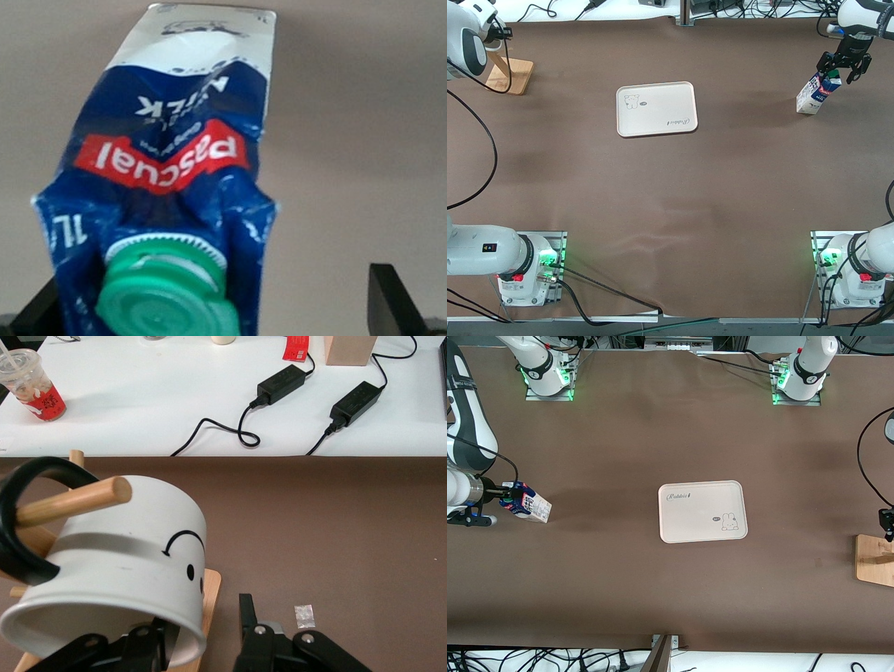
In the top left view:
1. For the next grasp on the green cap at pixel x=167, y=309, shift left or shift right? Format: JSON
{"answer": "left"}
